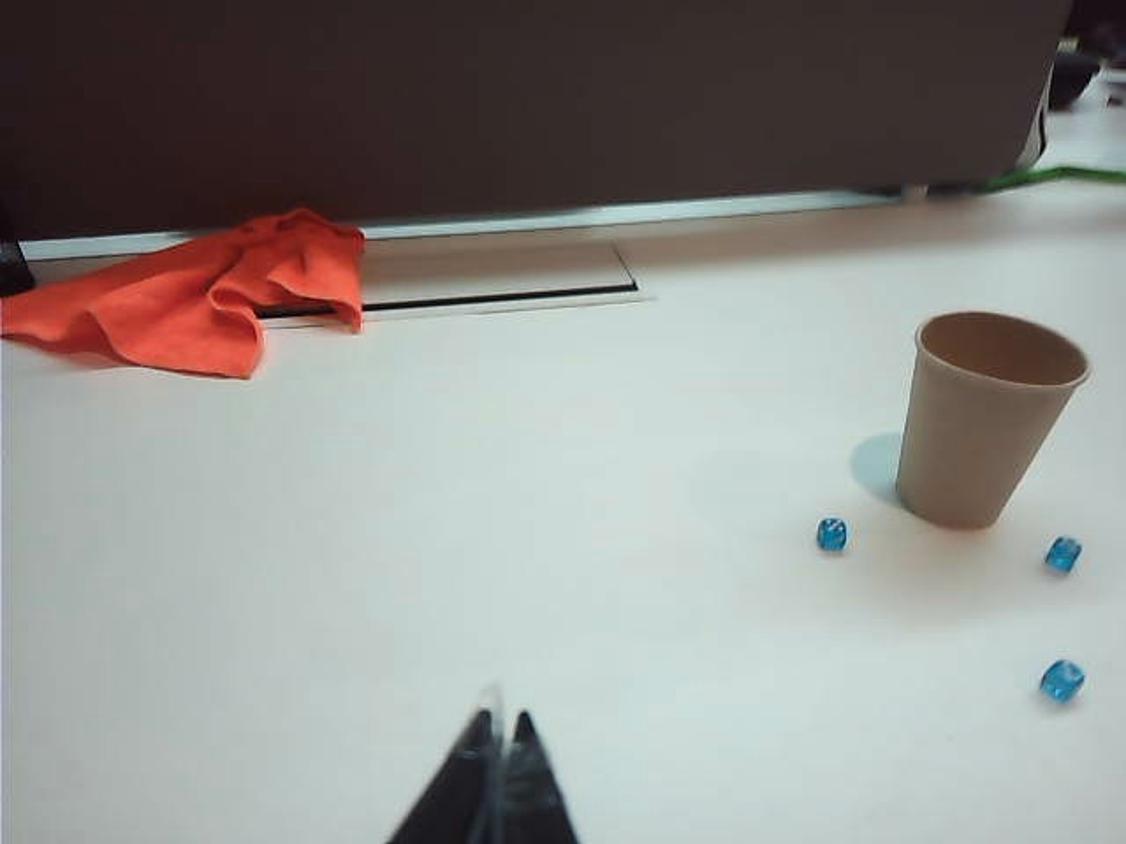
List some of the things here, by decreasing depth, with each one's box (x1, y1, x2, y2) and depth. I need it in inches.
1. green cable: [976, 165, 1126, 193]; 33.0 in
2. orange cloth: [0, 209, 364, 378]; 22.5 in
3. blue dice: [816, 517, 848, 552]; 15.6 in
4. blue dice: [1045, 536, 1082, 573]; 15.2 in
5. brown paper cup: [897, 311, 1089, 528]; 14.1 in
6. blue dice: [1040, 659, 1086, 703]; 12.8 in

